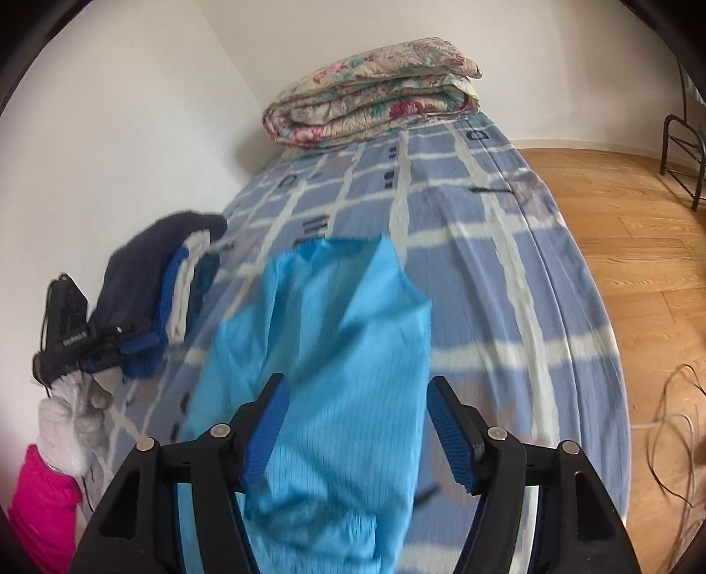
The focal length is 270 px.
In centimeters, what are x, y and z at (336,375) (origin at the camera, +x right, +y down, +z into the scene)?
(-1.7, 6.3, 24.6)

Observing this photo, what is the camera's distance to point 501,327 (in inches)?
9.94

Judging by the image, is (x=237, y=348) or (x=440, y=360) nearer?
(x=440, y=360)

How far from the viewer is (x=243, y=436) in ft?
0.231

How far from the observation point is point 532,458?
61 mm

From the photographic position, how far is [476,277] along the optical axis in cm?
30.4

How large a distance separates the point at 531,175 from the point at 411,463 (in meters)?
0.489

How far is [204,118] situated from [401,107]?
0.823 meters

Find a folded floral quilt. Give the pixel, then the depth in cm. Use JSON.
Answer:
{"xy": [375, 106], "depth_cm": 71.2}

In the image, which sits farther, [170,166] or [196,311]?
[170,166]

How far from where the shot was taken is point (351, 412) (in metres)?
0.228

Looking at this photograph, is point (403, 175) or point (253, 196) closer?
point (403, 175)

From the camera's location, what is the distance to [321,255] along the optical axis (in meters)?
0.412

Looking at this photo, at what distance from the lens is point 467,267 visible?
31.7cm

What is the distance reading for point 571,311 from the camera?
0.735 ft

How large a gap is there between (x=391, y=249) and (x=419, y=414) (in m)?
0.198

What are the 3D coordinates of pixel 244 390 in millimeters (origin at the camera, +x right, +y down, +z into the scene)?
(-135, 103, 304)

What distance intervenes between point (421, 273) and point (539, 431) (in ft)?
0.770
